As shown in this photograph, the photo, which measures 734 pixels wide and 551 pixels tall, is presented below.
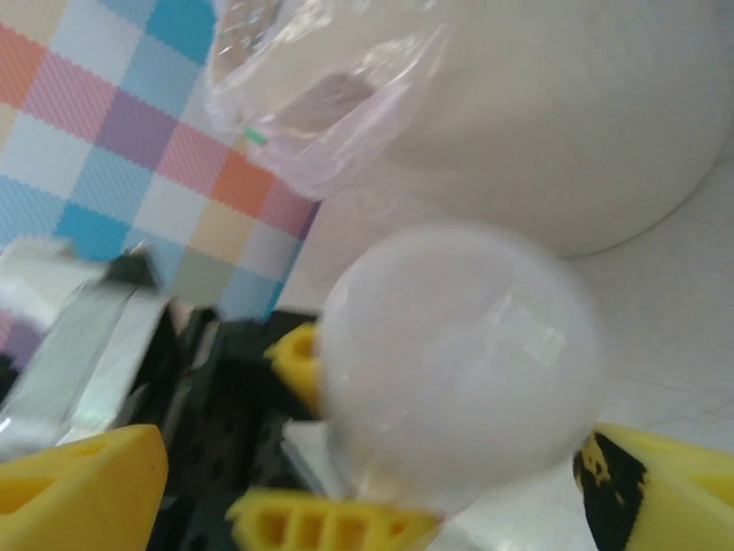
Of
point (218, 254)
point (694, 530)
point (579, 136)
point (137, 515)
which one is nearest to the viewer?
point (694, 530)

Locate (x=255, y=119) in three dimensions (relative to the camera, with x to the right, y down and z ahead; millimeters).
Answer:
(-57, -84, 240)

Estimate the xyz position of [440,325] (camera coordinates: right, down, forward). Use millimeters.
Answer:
(17, 10, 95)

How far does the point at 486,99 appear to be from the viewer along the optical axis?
21.8 cm

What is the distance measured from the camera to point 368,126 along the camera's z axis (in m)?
0.209

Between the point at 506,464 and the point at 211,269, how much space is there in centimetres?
72.8

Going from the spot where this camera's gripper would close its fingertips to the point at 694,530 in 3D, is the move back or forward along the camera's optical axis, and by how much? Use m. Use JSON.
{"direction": "back", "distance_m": 0.031}

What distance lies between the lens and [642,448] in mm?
76

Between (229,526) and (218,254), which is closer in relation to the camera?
(229,526)

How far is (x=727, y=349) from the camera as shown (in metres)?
0.279

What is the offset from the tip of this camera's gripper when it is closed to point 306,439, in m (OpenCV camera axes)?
(-0.069, 0.164, 0.460)

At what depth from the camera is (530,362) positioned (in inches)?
3.45

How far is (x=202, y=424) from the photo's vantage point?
15.6 cm

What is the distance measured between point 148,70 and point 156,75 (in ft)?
0.038

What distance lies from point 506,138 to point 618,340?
0.613 ft

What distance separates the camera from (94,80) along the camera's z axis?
2.005ft

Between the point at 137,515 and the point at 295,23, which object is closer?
the point at 137,515

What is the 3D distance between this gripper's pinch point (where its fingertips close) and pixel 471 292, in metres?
0.039

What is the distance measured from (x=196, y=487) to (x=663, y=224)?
35.2 cm

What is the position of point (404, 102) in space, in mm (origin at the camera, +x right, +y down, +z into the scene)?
(19, -78, 202)

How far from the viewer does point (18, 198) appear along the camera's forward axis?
59.7cm

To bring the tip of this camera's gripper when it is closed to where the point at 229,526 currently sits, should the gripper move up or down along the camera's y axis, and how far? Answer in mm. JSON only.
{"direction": "down", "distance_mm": 39}

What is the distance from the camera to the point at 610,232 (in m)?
0.331

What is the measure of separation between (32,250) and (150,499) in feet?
0.267

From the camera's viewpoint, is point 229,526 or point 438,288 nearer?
point 438,288

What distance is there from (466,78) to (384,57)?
0.134 ft

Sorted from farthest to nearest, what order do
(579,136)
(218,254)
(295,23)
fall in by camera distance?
1. (218,254)
2. (579,136)
3. (295,23)
